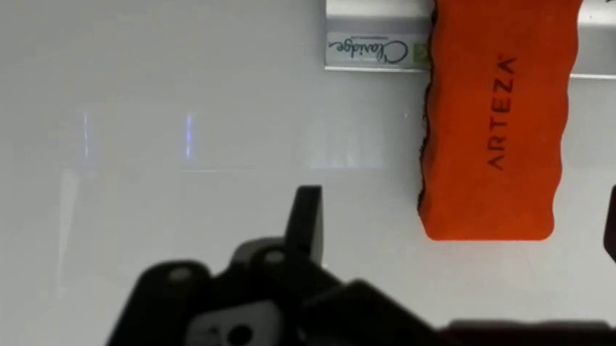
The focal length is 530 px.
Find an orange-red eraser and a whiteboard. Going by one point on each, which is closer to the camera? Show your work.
Orange-red eraser: pixel (500, 107), depth ≈ 20.5 cm
Whiteboard: pixel (114, 27), depth ≈ 25.6 cm
Compare the depths: 20.5 < 25.6
Answer: orange-red eraser
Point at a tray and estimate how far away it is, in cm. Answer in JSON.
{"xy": [373, 3], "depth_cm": 23.6}
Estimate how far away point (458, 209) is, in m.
0.21
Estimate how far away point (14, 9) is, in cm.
25.3
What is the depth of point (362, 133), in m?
0.27
